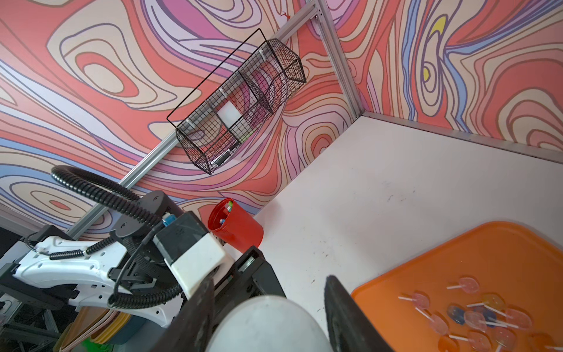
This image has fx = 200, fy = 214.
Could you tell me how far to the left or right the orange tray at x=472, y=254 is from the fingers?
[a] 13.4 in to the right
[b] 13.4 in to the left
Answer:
[a] 13.4 in to the right
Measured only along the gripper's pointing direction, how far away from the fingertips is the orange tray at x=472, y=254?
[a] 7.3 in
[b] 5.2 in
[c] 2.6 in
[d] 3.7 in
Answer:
[a] 7.3 in
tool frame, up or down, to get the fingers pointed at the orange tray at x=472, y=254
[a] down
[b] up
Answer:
[a] down
